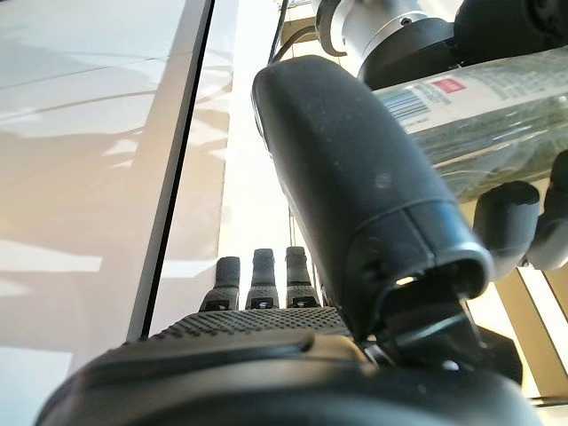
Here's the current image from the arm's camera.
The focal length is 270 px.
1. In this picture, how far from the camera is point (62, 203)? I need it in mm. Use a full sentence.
Point (62, 203) is at a depth of 262 millimetres.
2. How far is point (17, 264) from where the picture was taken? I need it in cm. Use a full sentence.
From the lens, point (17, 264) is about 24.0 centimetres away.
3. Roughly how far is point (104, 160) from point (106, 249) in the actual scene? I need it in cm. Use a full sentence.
The direct distance between point (104, 160) and point (106, 249) works out to 10.5 centimetres.
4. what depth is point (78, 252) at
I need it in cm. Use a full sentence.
Point (78, 252) has a depth from the camera of 23.1 centimetres.
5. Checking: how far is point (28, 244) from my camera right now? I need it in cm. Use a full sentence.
From the viewpoint of this photo, point (28, 244) is 24.8 centimetres away.
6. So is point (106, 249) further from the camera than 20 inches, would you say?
No.
